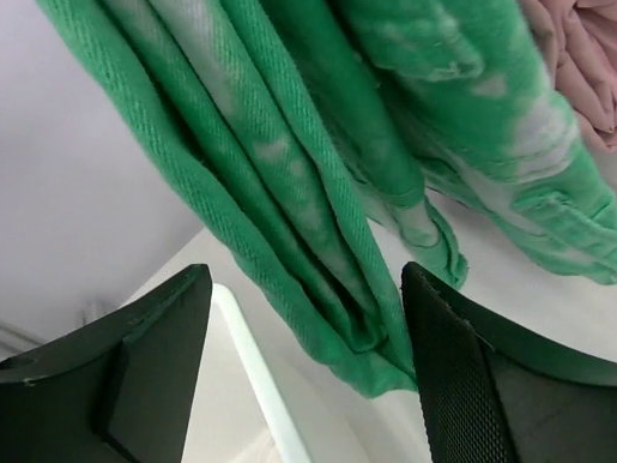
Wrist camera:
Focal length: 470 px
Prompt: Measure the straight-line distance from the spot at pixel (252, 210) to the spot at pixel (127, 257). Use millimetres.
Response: approximately 619 mm

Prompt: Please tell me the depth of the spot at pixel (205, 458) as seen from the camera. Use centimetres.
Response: approximately 38.3 cm

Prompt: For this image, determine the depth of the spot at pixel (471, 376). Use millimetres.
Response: approximately 88 mm

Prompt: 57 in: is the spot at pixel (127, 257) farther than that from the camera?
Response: no

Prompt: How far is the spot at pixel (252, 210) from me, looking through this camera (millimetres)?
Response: approximately 112 mm

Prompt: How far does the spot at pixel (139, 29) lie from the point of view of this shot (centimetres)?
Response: approximately 8.7 cm

